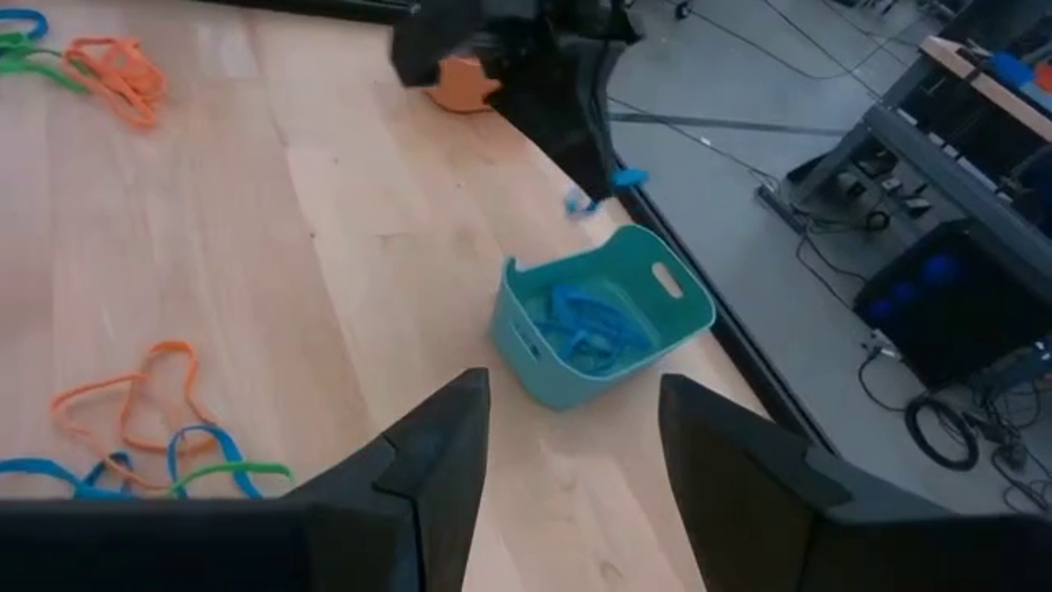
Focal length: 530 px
The physical width of the corner teal basket comes out to 0.099 m.
In this image, the depth of the corner teal basket is roughly 0.442 m.
